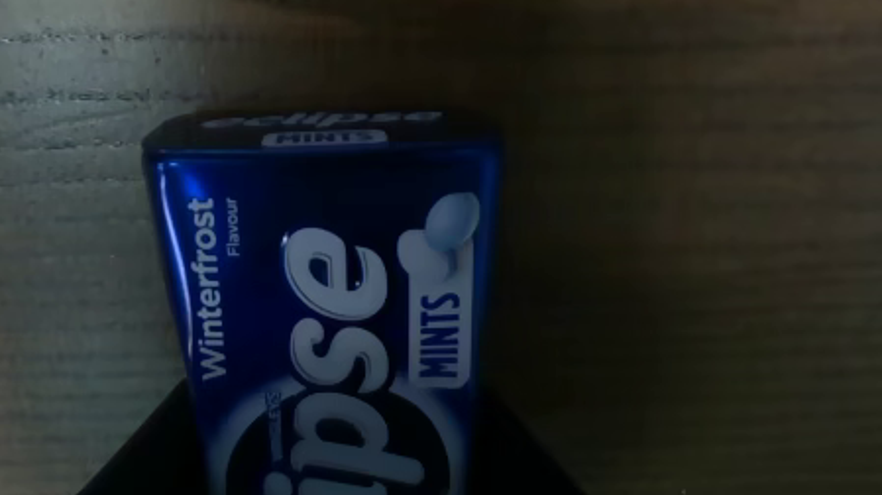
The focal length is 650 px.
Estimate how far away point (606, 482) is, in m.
0.106
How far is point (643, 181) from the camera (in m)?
0.091
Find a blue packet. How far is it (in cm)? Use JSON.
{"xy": [325, 209], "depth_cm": 6.6}
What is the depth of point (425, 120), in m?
0.075
